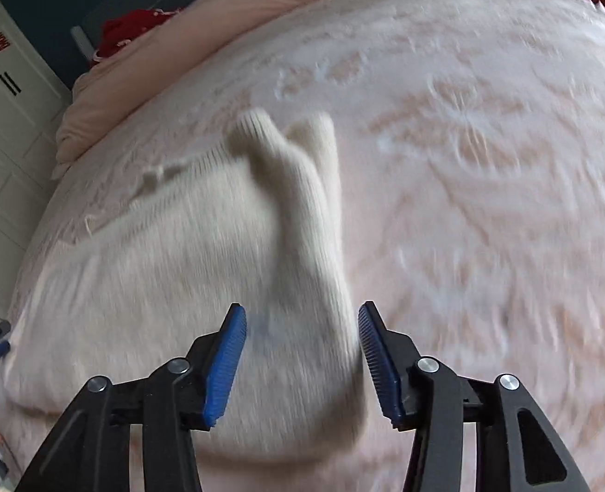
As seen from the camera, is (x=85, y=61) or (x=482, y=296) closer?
(x=482, y=296)

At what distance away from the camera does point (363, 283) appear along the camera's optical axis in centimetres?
14.7

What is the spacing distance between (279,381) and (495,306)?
107mm

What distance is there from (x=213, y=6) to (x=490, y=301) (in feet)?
3.04

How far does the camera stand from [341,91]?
0.26 meters

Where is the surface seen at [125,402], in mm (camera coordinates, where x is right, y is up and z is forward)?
(-51, -45, 62)

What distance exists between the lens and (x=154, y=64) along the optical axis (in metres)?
0.62

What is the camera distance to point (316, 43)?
376mm

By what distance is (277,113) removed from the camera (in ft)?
0.92

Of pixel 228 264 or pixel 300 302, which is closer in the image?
pixel 300 302

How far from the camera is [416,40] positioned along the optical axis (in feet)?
0.91

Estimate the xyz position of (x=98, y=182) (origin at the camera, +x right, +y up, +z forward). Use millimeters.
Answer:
(-410, 124, 461)

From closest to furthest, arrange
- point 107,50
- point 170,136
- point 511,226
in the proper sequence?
point 511,226, point 170,136, point 107,50

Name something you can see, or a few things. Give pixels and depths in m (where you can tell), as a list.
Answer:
- sleeve (300, 207): 0.150 m
- cream knit sweater (152, 299)

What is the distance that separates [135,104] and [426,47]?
0.80m

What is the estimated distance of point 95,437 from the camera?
44mm

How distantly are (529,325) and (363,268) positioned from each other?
0.306 ft

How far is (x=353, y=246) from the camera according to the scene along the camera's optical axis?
6.35 inches
